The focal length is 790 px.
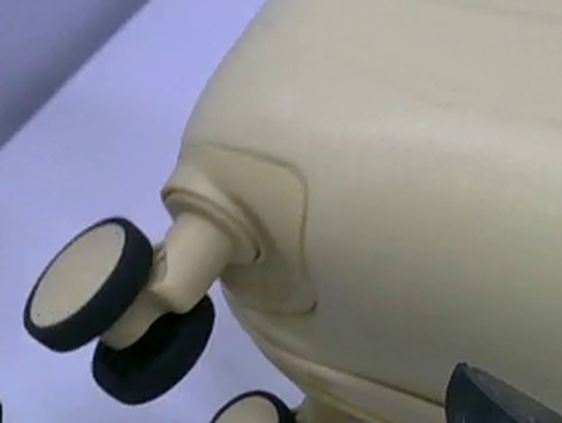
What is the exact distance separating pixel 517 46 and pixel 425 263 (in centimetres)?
7.5

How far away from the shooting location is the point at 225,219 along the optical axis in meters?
0.277

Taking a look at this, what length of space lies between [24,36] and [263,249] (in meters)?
0.519

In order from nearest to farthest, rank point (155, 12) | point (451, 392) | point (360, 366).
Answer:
point (451, 392) < point (360, 366) < point (155, 12)

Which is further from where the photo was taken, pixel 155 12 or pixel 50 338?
pixel 155 12

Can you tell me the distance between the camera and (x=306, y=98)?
0.273 m

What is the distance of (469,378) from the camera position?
5.46 inches

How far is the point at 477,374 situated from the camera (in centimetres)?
14.1

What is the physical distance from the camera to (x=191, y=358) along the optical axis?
291mm

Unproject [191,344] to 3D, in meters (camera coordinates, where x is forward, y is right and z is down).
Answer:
(0.289, -0.033, 0.050)

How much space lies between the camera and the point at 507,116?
0.245m

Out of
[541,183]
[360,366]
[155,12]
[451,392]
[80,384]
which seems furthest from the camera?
[155,12]

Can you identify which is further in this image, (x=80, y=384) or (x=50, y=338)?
(x=80, y=384)

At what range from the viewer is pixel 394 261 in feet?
0.803

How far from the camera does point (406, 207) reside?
242 millimetres

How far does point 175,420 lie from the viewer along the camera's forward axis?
47.0cm

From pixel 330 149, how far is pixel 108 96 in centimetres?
47.2

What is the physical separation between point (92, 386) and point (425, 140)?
337 mm

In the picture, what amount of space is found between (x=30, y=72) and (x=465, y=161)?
57.9cm

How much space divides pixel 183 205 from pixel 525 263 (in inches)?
4.82

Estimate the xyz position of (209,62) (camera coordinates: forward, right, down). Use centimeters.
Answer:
(67.5, -6.1, -12.4)

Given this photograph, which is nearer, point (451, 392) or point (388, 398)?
point (451, 392)

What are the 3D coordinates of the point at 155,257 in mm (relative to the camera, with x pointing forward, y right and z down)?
(282, -45, 17)
